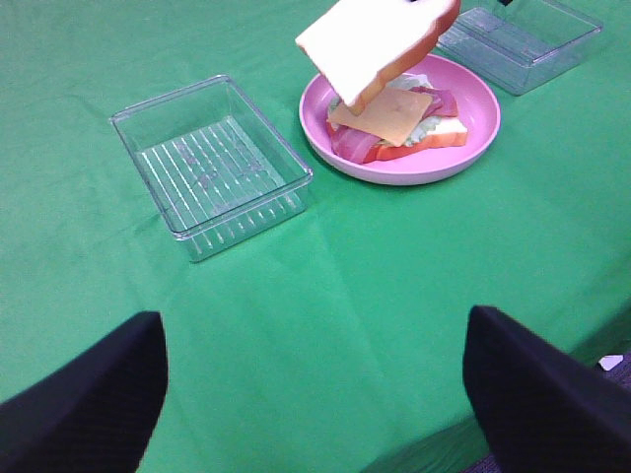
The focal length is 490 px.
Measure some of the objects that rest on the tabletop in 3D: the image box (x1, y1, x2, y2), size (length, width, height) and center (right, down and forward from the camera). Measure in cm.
- clear wire basket: [110, 75, 313, 261], [18.7, 13.2, 4.7], [-10.2, -7.4, 48.3] cm

